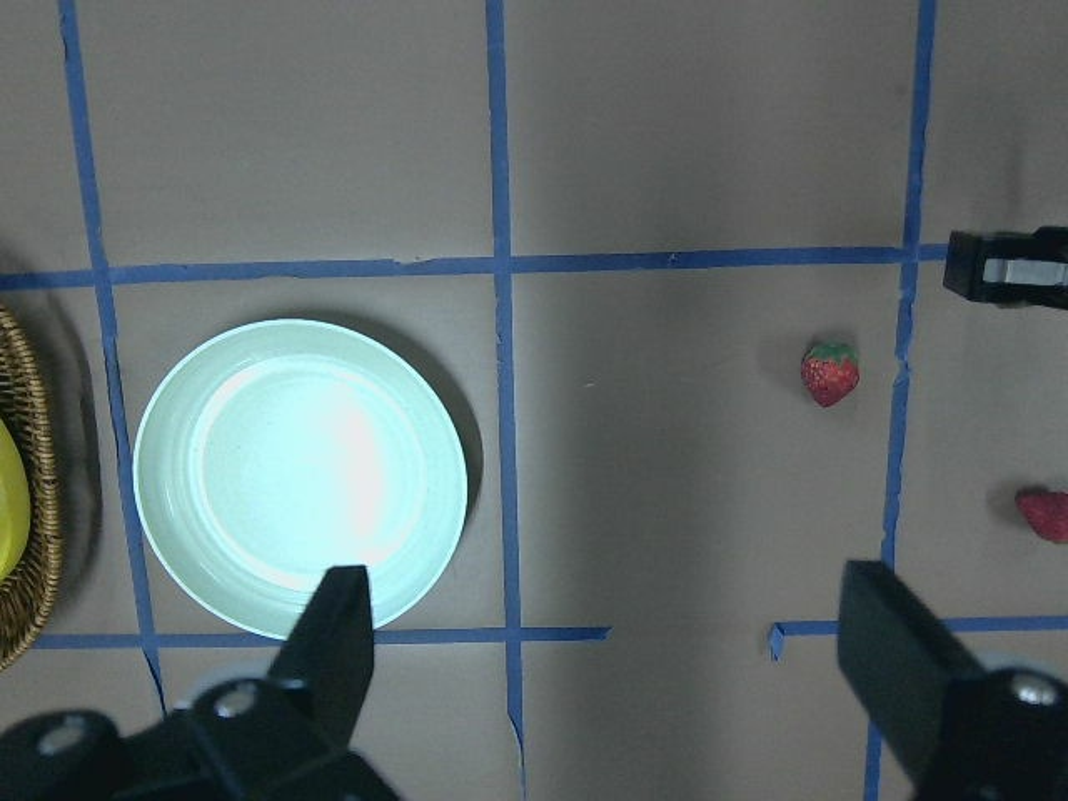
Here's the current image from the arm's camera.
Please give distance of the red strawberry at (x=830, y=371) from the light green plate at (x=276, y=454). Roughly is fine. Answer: 33 centimetres.
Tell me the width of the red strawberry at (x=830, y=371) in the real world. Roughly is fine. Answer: 3 centimetres.
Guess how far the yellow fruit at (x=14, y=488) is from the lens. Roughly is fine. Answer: 45 centimetres.
